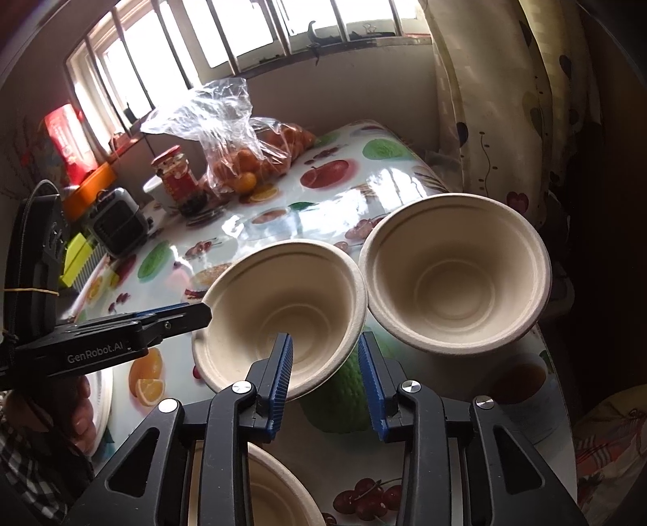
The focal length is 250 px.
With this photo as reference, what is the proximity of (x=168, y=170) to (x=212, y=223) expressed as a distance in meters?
0.138

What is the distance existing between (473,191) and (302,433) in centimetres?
42.2

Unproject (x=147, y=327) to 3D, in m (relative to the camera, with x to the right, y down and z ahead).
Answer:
(-0.100, 0.030, 0.114)

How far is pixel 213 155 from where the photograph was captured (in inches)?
15.11

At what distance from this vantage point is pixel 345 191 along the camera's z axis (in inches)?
12.46

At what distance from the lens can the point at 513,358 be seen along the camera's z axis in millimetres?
128

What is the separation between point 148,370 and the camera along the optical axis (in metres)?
0.213

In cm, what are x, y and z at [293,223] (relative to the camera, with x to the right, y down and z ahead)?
(-3.6, -6.4, 30.4)

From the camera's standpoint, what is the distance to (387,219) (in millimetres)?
180

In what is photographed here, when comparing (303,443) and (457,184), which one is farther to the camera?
(457,184)

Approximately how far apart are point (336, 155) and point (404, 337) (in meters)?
0.374

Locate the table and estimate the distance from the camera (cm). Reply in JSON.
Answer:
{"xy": [364, 202], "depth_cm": 28.7}

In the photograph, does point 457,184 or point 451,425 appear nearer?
point 451,425

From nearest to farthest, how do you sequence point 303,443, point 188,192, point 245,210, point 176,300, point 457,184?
point 303,443 < point 176,300 < point 245,210 < point 188,192 < point 457,184

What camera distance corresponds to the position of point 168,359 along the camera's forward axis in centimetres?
21.6

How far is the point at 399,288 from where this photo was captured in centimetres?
17.9

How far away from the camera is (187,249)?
342mm

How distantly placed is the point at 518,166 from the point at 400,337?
1.212 feet
